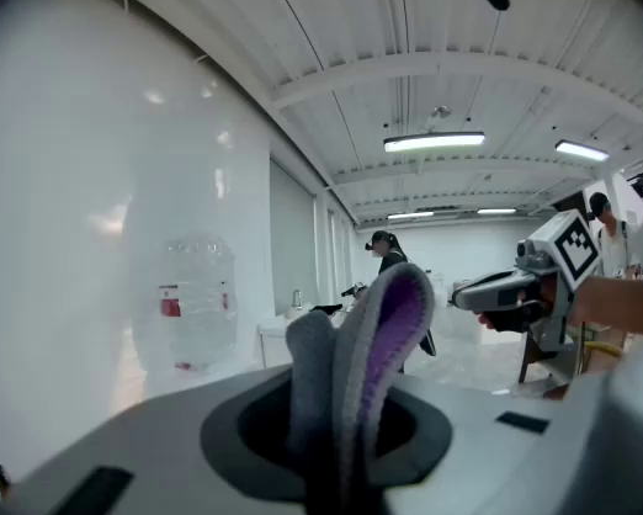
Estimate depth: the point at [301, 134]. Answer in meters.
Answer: 1.981 meters
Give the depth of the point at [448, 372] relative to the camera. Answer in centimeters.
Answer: 149.6 centimeters
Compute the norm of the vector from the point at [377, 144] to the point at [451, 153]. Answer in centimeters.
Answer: 128.7 centimeters
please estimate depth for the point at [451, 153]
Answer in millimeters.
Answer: 2419 millimeters
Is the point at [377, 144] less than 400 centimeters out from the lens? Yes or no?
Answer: Yes
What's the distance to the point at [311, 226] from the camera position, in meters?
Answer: 2.942 meters
